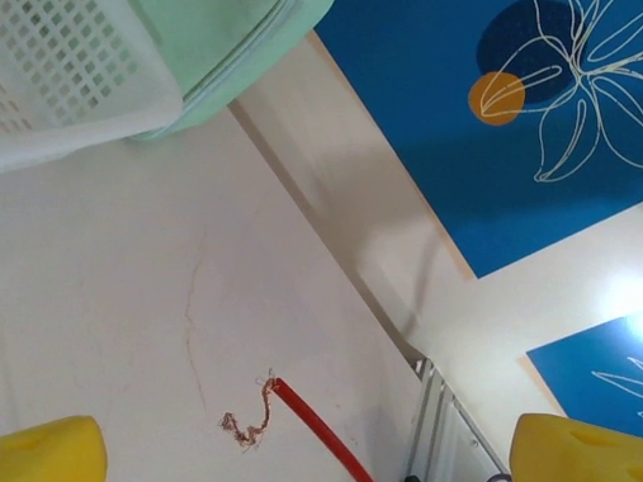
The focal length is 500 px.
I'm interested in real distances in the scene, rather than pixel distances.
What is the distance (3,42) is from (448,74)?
0.452 m

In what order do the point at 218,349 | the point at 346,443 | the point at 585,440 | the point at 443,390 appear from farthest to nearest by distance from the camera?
the point at 443,390
the point at 346,443
the point at 218,349
the point at 585,440

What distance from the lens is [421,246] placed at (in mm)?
680

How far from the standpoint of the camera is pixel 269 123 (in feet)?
2.247

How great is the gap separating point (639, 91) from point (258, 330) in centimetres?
47.1

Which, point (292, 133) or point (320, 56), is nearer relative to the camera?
point (320, 56)

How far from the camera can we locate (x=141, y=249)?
401mm

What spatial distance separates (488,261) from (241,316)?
35.6cm

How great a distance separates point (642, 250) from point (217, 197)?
1.620ft

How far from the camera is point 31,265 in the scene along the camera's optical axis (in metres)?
0.318

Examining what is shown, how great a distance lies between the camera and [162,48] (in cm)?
39.5

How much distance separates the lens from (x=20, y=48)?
365 mm

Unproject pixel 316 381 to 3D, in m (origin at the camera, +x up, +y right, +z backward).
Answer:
(-0.142, -0.005, -0.501)

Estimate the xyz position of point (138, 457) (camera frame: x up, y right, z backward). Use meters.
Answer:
(-0.141, -0.119, -0.314)

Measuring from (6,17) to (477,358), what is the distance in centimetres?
66.5

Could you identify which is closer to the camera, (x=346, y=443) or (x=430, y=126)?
(x=346, y=443)

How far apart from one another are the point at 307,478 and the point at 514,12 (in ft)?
1.710

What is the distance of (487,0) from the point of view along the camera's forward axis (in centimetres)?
55.8

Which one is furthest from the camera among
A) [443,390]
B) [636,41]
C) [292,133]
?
[443,390]

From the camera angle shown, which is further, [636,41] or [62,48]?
[636,41]

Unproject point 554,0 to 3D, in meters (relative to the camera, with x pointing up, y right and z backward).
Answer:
(0.253, 0.245, -0.540)

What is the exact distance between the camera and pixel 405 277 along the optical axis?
703 mm

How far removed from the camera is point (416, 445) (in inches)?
23.32
